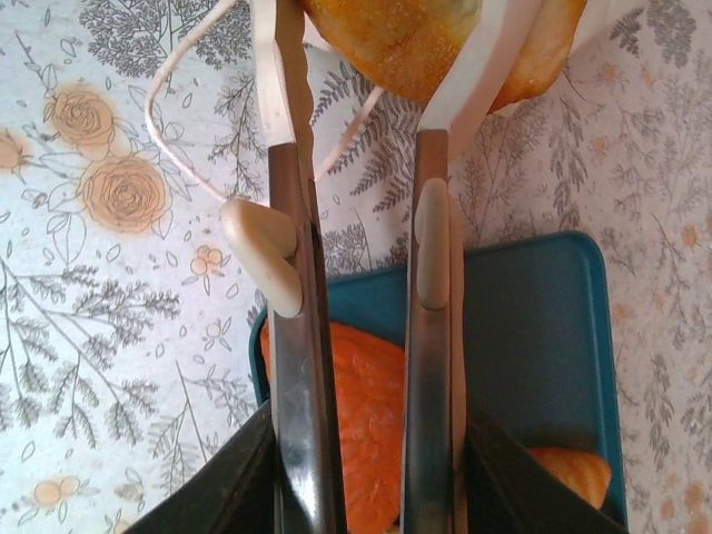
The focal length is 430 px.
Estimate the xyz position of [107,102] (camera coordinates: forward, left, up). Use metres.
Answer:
(0.216, 0.126, 0.085)

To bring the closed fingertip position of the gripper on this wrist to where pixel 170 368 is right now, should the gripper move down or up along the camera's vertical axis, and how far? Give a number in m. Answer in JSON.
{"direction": "down", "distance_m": 0.021}

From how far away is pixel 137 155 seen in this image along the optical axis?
22.2 cm

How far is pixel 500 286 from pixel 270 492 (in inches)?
10.24

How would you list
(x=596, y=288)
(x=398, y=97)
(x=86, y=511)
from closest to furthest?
(x=86, y=511) < (x=398, y=97) < (x=596, y=288)

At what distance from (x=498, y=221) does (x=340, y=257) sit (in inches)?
4.75

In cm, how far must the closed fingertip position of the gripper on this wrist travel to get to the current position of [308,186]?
5.2

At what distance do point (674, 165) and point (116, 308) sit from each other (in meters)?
0.440

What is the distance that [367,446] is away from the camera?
0.224 metres

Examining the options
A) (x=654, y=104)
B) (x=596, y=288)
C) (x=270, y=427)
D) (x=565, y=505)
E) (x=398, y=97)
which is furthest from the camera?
(x=654, y=104)

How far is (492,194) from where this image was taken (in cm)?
30.4

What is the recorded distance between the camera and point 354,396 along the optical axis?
0.737 feet

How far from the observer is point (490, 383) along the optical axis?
0.308 metres

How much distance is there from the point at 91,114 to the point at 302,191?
182 mm

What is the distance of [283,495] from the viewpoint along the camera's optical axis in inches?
2.98

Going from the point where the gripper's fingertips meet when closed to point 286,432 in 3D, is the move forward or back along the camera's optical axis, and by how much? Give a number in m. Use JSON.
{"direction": "back", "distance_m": 0.019}

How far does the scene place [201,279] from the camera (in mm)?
238

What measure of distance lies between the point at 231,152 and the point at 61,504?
203mm

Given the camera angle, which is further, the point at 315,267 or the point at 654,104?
the point at 654,104

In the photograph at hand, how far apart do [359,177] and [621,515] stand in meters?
0.352

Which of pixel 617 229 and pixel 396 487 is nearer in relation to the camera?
pixel 396 487

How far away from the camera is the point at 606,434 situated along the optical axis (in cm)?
35.1

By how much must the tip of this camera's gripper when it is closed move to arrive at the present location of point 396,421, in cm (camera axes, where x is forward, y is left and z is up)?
(13.3, -1.9, -4.7)

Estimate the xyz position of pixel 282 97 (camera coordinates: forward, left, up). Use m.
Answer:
(0.102, 0.018, 0.041)

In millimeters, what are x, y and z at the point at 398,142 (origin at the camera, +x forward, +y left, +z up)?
(275, -26, 81)

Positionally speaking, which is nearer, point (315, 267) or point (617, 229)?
point (315, 267)

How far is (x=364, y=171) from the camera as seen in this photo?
268 millimetres
